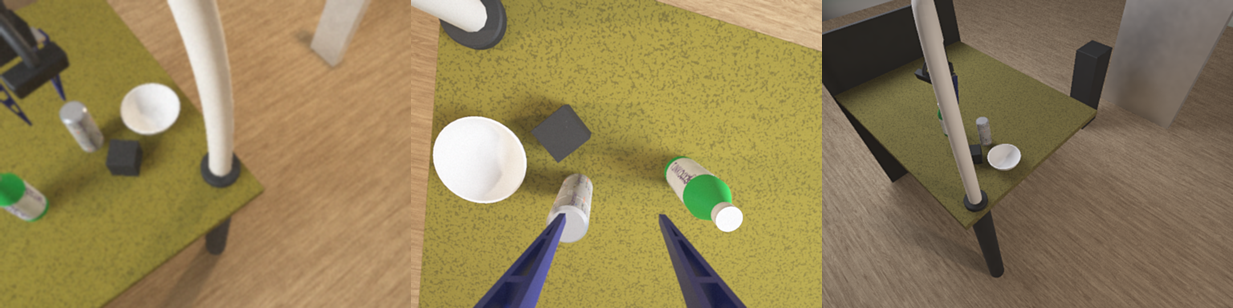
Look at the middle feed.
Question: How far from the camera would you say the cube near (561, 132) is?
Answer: Looks like 0.343 m.

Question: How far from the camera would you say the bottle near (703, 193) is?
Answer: Looks like 0.297 m.

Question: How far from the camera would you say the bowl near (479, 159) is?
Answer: Looks like 0.402 m.

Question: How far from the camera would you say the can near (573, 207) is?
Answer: Looks like 0.296 m.

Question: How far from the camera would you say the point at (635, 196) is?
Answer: Looks like 0.439 m.

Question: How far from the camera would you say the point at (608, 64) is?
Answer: Looks like 0.382 m.

